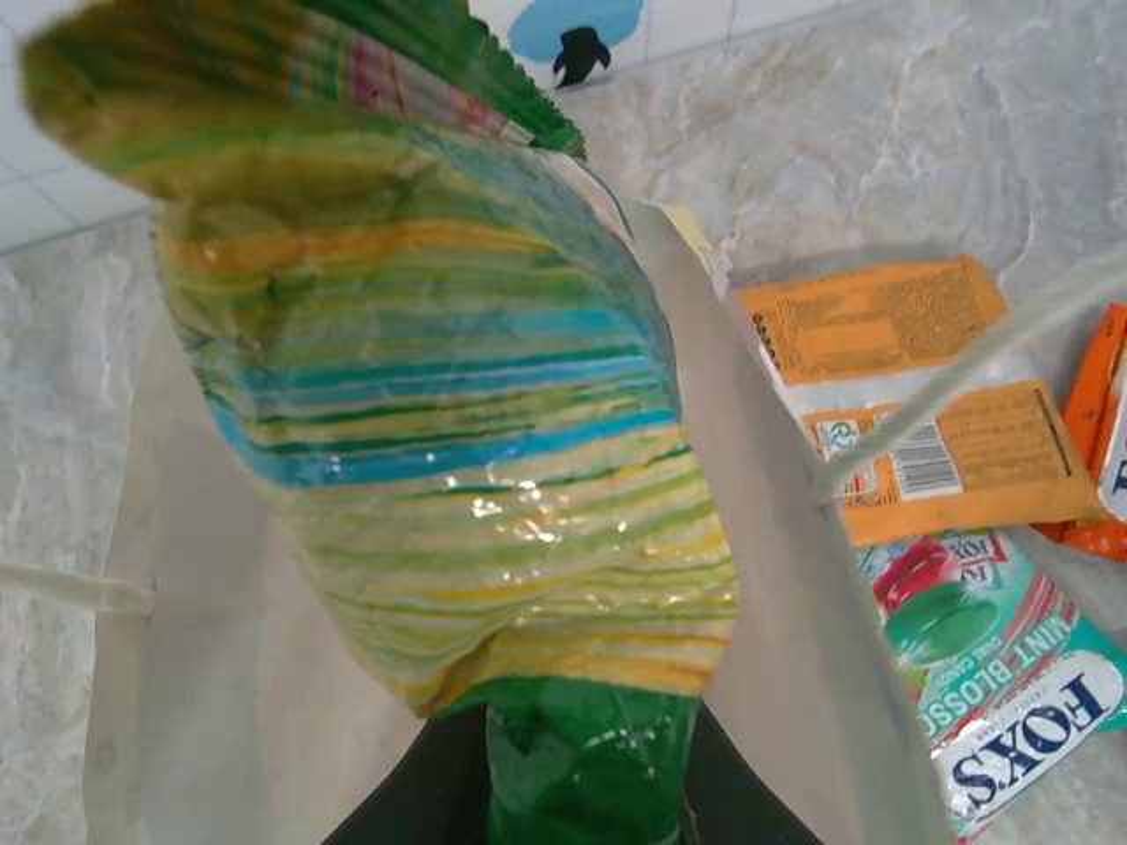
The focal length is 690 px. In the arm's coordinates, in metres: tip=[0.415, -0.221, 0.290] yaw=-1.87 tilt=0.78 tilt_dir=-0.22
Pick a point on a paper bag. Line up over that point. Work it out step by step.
Paper bag: at (240, 731)
Spot straight below the gripper: (571, 663)
Error right in the image ≈ -0.169 m
Error up in the image ≈ -0.038 m
Image right, in the arm's axes = (cos(yaw), sin(yaw)) = (cos(-1.87), sin(-1.87)) = (-0.295, -0.956)
Image up, in the arm's axes = (-sin(yaw), cos(yaw)) = (0.956, -0.295)
Move = error right · image right + error up · image up = -0.169 · (-0.295, -0.956) + (-0.038) · (0.956, -0.295) = (0.014, 0.173) m
New position = tip + move = (0.415, -0.221) + (0.014, 0.173) = (0.429, -0.048) m
Length of the move = √(0.014² + 0.173²) = 0.174 m
Lined up before moving (within 0.02 m)? 0.174 ≥ 0.02, so no
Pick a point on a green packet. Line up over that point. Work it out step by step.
Green packet: at (1011, 676)
Spot straight below the gripper: (571, 663)
Error right in the image ≈ 0.180 m
Error up in the image ≈ -0.016 m
Image right, in the arm's axes = (cos(yaw), sin(yaw)) = (cos(-1.87), sin(-1.87)) = (-0.295, -0.956)
Image up, in the arm's axes = (-sin(yaw), cos(yaw)) = (0.956, -0.295)
Move = error right · image right + error up · image up = 0.180 · (-0.295, -0.956) + (-0.016) · (0.956, -0.295) = (-0.068, -0.167) m
New position = tip + move = (0.415, -0.221) + (-0.068, -0.167) = (0.347, -0.388) m
Length of the move = √((-0.068)² + (-0.167)²) = 0.180 m
Lined up before moving (within 0.02 m)? 0.180 ≥ 0.02, so no
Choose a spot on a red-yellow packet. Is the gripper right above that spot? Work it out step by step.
Red-yellow packet: at (851, 342)
Spot straight below the gripper: (571, 663)
Error right in the image ≈ 0.129 m
Error up in the image ≈ 0.149 m
Image right, in the arm's axes = (cos(yaw), sin(yaw)) = (cos(-1.87), sin(-1.87)) = (-0.295, -0.956)
Image up, in the arm's axes = (-sin(yaw), cos(yaw)) = (0.956, -0.295)
Move = error right · image right + error up · image up = 0.129 · (-0.295, -0.956) + 0.149 · (0.956, -0.295) = (0.104, -0.167) m
New position = tip + move = (0.415, -0.221) + (0.104, -0.167) = (0.519, -0.388) m
Length of the move = √(0.104² + (-0.167)²) = 0.197 m
Lined up (within 0.02 m)? 0.197 ≥ 0.02, so no
